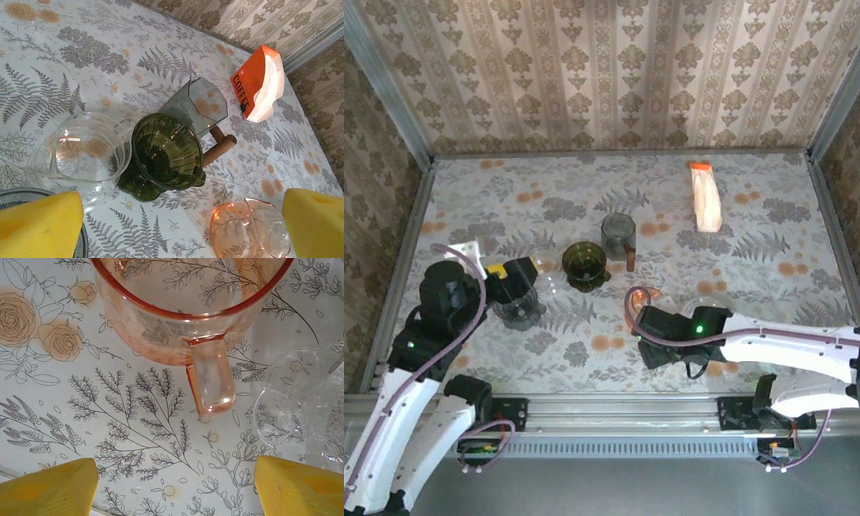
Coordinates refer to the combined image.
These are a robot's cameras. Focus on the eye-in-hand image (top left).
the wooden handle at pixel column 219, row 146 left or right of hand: right
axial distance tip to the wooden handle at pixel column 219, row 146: 24.8 centimeters
